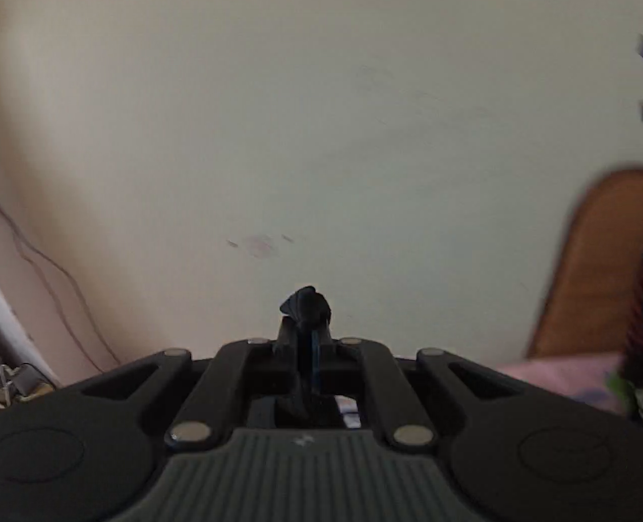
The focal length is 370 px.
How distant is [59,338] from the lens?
67.7 centimetres

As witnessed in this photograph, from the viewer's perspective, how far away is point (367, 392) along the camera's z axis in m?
0.075

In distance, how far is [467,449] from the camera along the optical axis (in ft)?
0.171

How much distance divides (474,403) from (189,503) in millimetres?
52

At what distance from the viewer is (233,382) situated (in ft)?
0.245

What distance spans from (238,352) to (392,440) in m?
0.047

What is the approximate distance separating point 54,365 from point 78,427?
0.845 metres

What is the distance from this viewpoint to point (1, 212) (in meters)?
0.565

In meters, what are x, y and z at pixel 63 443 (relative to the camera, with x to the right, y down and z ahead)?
(-0.041, 0.031, 0.046)

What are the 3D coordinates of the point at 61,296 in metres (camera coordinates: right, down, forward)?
(-0.571, 0.090, 0.687)

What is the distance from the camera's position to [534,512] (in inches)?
1.44

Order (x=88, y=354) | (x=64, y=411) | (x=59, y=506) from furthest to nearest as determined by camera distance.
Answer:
(x=88, y=354), (x=64, y=411), (x=59, y=506)

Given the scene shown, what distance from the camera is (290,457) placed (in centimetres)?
5.2

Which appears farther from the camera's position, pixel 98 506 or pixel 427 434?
pixel 427 434

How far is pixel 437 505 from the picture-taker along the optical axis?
0.042m

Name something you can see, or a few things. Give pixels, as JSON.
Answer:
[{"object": "brown woven panel", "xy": [603, 264]}]

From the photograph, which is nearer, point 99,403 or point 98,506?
point 98,506

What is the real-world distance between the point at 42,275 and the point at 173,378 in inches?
31.88
